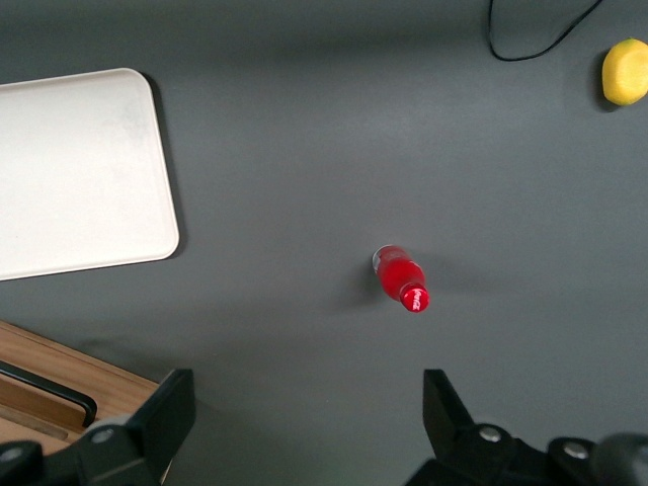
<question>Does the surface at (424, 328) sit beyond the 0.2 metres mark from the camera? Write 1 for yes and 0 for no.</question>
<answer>1</answer>
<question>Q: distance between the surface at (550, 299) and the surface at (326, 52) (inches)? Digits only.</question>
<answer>19.6</answer>
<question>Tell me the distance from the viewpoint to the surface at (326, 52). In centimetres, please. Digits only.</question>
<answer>53.9</answer>
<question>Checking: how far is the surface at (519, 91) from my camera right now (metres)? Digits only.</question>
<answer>0.550</answer>
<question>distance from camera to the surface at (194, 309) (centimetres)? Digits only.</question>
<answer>59.9</answer>
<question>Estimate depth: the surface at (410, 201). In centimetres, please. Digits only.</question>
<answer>57.4</answer>
